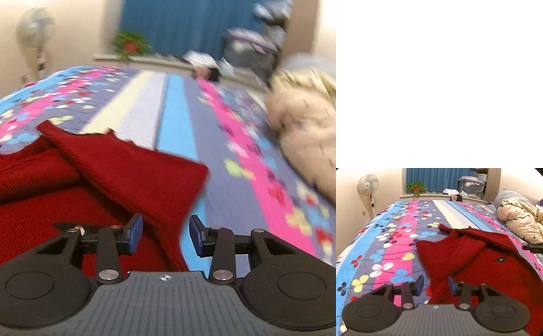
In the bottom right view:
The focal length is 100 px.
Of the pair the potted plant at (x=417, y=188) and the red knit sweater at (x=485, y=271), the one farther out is the potted plant.
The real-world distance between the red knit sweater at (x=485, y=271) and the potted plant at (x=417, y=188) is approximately 210.4 centimetres.
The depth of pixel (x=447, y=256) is 29.9 centimetres.
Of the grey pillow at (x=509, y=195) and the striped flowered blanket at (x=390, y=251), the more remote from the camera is the grey pillow.
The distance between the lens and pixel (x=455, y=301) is 20.7 centimetres.
